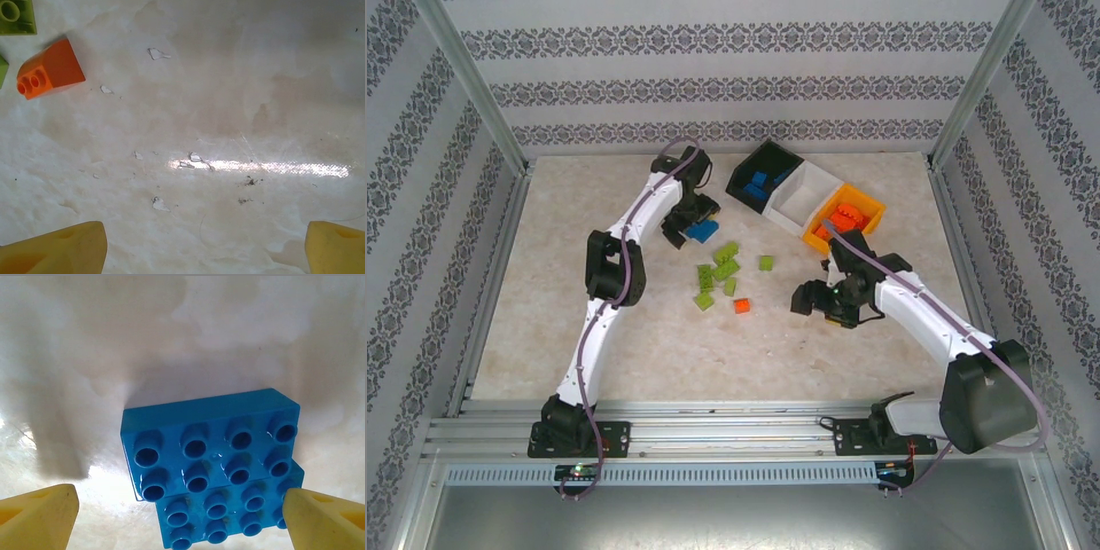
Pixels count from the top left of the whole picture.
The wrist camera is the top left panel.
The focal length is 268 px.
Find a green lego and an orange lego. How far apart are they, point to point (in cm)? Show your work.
Green lego: at (11, 9), depth ~ 18.5 cm
Orange lego: at (51, 70), depth ~ 17.5 cm
Gap in the image plane ~ 5.6 cm
Depth gap = 18.5 - 17.5 = 1.0 cm
Distance = sqrt(gap in the image plane**2 + depth gap**2) = sqrt(5.6**2 + 1.0**2) = 5.7 cm
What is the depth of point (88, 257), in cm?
8.0
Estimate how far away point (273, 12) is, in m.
0.135
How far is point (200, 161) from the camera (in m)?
0.183
